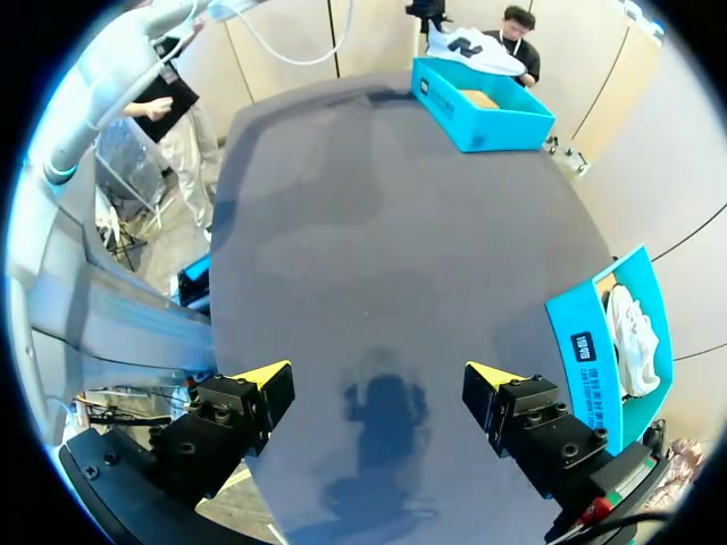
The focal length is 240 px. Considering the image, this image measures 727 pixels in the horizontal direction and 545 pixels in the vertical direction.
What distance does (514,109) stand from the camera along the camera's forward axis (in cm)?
55.0

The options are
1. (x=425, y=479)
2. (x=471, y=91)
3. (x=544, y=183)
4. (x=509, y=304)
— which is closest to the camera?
(x=425, y=479)

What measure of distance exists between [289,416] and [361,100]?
861 millimetres

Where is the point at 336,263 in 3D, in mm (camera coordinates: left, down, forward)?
(76, -27, 426)

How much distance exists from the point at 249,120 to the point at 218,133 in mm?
1620

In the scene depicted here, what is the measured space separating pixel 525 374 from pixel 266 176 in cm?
70.9

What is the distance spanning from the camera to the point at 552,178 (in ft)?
1.658

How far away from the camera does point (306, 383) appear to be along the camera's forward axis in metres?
0.358

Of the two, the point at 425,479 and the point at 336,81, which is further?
the point at 336,81

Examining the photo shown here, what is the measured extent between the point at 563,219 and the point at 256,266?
2.370ft

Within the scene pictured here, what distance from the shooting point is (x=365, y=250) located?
43.4cm

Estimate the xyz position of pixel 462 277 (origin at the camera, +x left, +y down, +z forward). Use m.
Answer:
(-0.151, -0.003, 0.414)

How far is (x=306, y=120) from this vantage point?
58.3 cm

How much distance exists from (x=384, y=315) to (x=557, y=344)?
35.2 centimetres

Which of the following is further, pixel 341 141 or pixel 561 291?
pixel 341 141

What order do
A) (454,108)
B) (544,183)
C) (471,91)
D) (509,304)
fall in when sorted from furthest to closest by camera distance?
1. (471,91)
2. (544,183)
3. (454,108)
4. (509,304)

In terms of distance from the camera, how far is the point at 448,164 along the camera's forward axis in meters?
0.507

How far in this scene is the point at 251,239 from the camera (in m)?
0.449

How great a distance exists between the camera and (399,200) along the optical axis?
1.542ft

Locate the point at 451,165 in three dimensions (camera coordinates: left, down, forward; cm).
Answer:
(-17.2, -27.1, 50.6)

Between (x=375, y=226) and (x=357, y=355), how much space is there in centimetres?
24.0

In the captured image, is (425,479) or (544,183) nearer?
(425,479)

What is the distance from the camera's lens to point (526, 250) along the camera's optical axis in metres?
0.431
